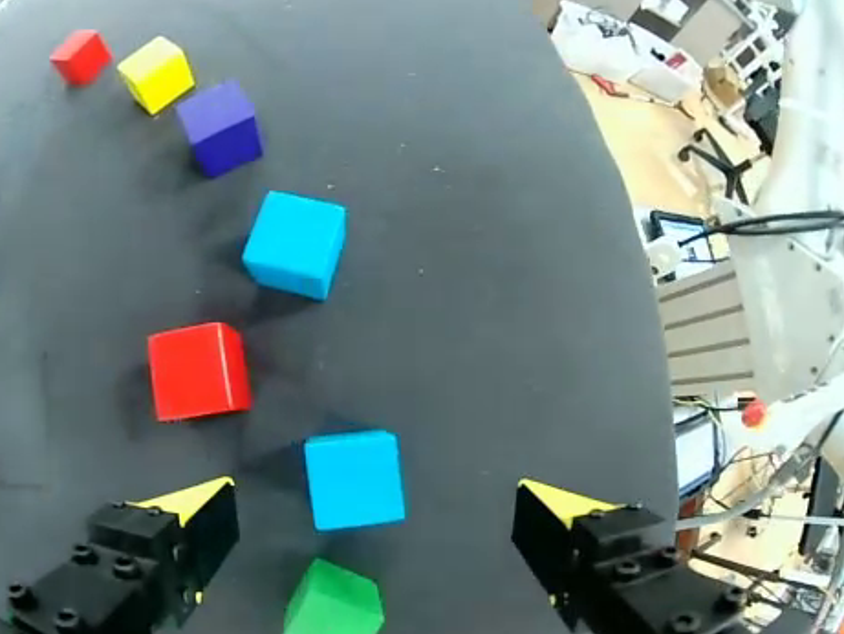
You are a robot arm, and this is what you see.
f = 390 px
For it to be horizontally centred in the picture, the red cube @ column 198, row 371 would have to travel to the right.
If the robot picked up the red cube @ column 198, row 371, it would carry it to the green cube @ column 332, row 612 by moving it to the right in the frame.
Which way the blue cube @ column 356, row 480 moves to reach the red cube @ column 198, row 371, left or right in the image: left.
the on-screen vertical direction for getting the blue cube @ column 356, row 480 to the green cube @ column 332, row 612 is down
